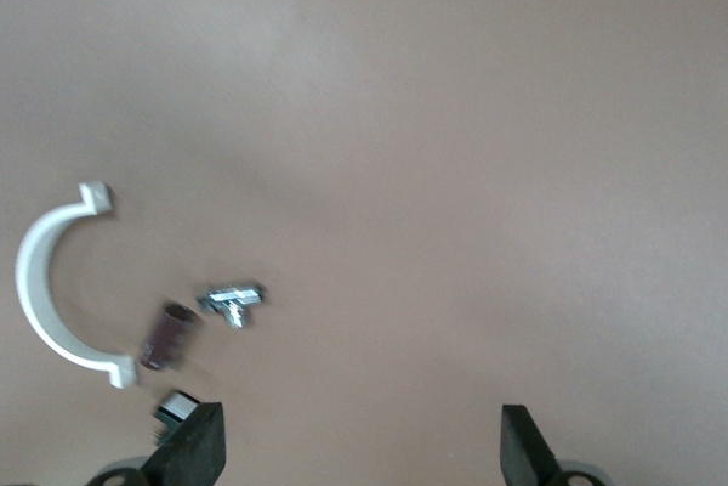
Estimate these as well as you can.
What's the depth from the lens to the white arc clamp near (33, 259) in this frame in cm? 45.3 cm
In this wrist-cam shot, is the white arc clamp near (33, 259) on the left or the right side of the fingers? left
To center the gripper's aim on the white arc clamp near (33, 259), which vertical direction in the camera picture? up
